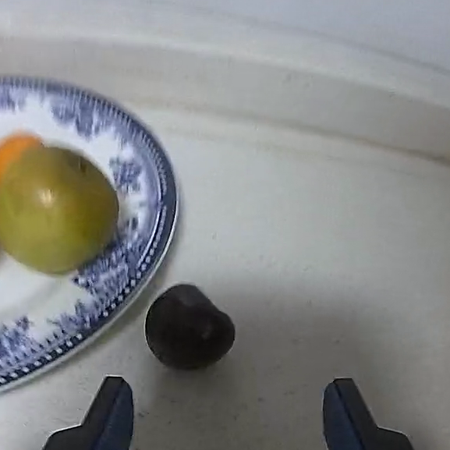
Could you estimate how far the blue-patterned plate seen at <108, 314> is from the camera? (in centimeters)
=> Approximately 16.3 cm
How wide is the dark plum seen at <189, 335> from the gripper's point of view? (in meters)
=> Approximately 0.030 m
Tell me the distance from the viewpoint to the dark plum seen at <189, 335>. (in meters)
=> Approximately 0.158 m
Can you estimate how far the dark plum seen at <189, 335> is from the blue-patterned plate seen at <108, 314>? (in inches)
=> Approximately 1.2 in
